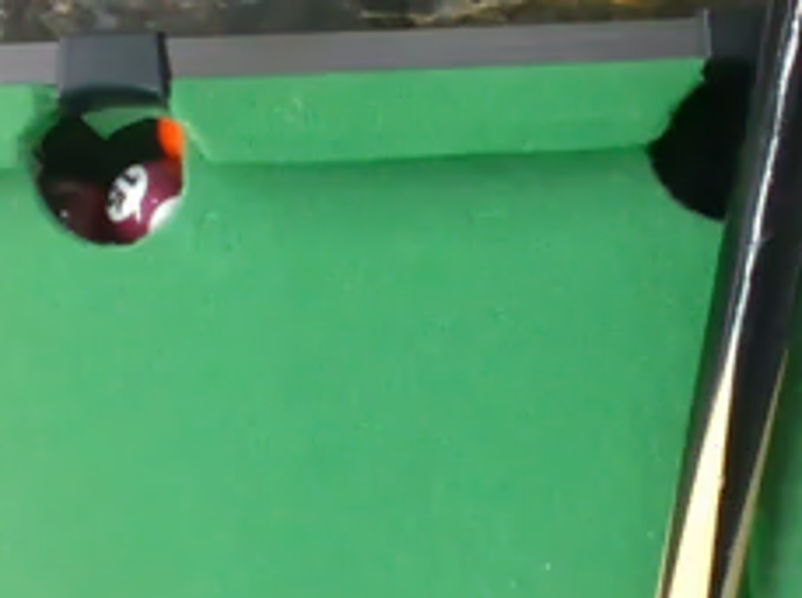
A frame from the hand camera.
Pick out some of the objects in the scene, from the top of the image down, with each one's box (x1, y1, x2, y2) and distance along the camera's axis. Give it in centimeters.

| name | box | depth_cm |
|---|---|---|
| dark red billiard ball | [105, 157, 182, 245] | 38.0 |
| dark red billiard ball | [42, 178, 112, 245] | 38.3 |

